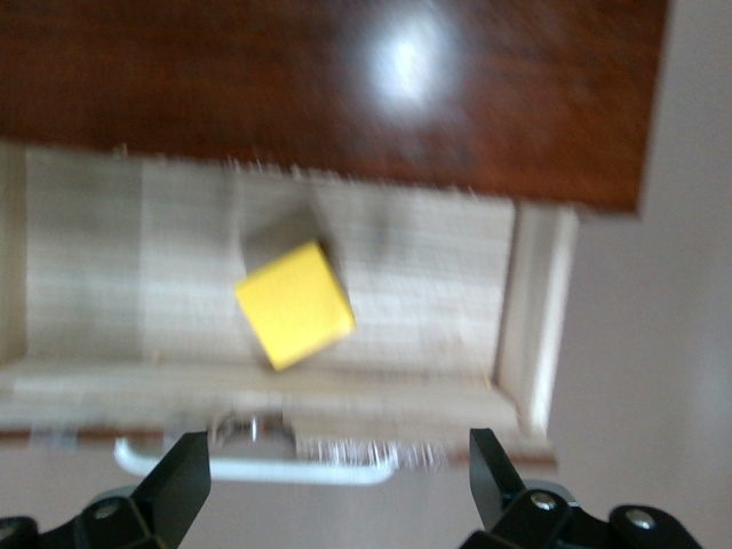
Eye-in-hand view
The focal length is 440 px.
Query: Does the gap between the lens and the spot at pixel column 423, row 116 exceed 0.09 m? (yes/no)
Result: Yes.
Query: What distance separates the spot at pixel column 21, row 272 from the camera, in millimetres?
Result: 268 mm.
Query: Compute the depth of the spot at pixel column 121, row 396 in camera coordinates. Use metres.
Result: 0.244 m.
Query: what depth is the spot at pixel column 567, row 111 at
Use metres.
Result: 0.198 m.
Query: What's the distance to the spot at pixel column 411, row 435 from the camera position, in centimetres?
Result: 23.8 cm.
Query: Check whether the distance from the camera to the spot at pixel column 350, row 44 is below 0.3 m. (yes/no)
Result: Yes.
